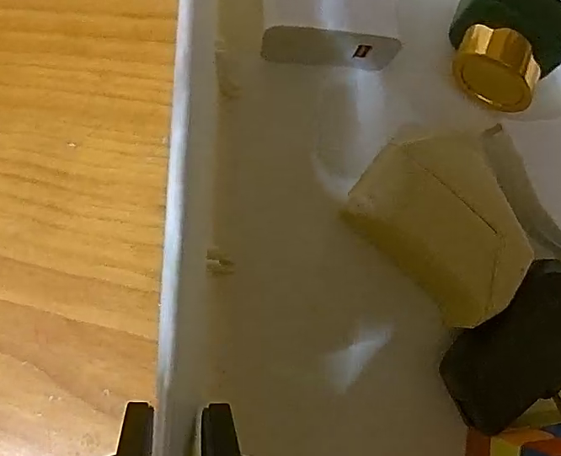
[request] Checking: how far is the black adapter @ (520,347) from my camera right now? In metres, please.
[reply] Looks like 0.187 metres.
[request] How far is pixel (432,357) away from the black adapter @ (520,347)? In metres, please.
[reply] ~0.037 metres
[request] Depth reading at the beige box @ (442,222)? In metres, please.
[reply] About 0.190 metres from the camera.
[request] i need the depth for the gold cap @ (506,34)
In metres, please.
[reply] Estimated at 0.196 metres.
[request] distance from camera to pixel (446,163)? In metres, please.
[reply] 0.192 metres.
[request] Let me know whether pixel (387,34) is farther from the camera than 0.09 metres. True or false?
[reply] true
